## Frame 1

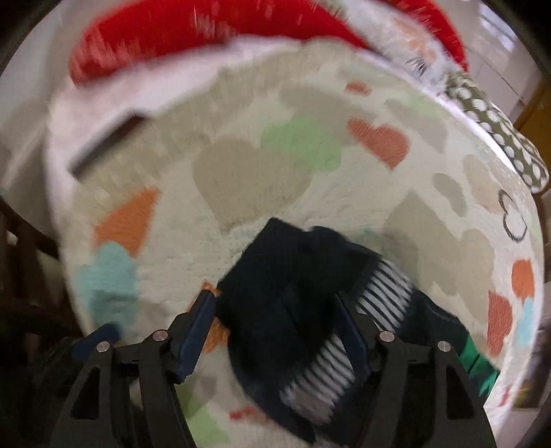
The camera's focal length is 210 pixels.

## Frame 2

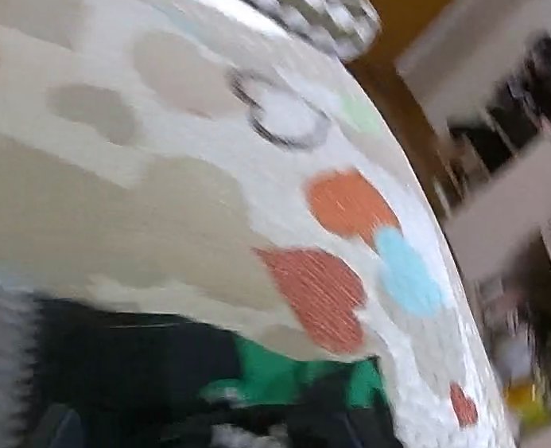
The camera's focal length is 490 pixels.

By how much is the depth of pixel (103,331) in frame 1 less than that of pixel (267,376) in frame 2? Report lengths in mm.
122
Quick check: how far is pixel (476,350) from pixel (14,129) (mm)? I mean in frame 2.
446
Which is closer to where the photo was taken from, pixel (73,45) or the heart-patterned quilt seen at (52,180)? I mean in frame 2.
heart-patterned quilt seen at (52,180)
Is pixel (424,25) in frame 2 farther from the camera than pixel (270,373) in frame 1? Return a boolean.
true
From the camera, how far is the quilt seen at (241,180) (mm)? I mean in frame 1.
207
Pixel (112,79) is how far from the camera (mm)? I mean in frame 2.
352
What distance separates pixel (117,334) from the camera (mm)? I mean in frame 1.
147
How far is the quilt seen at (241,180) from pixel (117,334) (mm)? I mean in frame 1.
200
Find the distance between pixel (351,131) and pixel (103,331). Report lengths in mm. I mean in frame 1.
355
